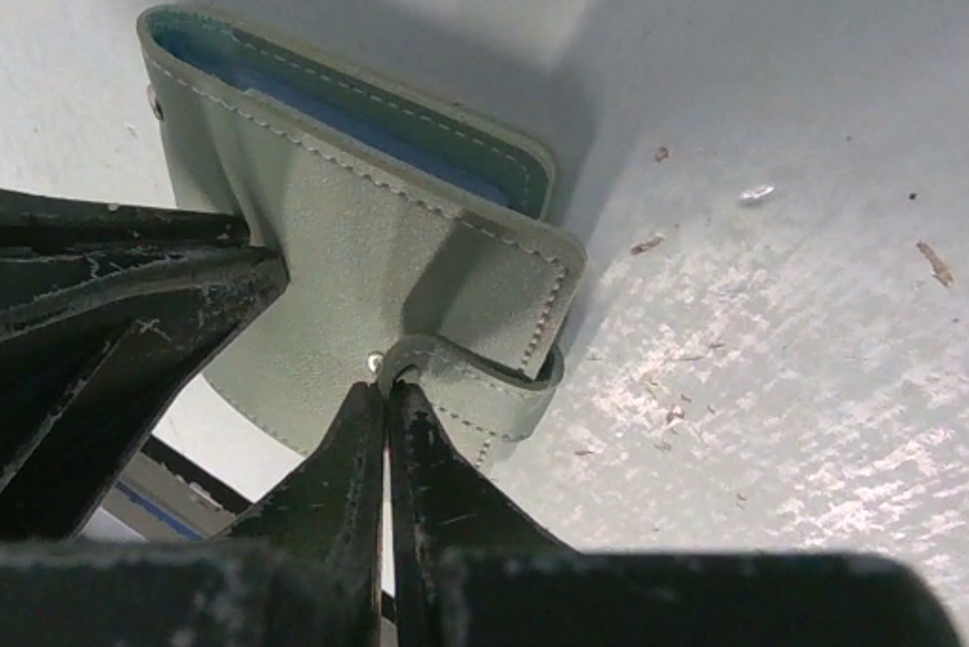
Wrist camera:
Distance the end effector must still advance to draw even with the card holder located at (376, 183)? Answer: 1.1 centimetres
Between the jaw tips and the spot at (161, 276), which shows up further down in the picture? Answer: the jaw tips
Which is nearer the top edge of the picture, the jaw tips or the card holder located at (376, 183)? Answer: the card holder located at (376, 183)
